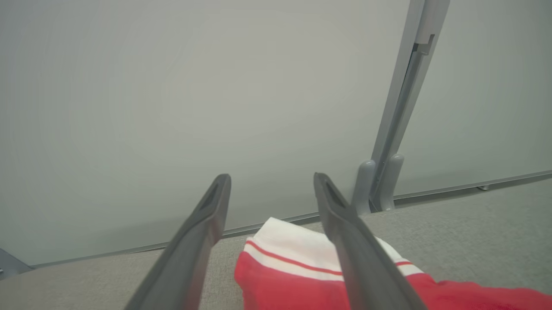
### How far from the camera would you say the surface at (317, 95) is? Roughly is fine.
34 cm

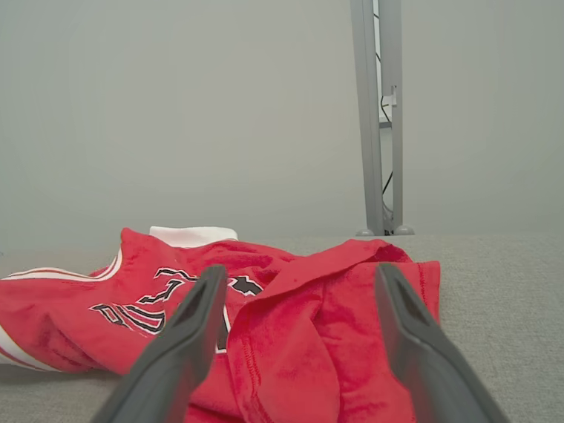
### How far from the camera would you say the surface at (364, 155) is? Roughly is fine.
68 cm

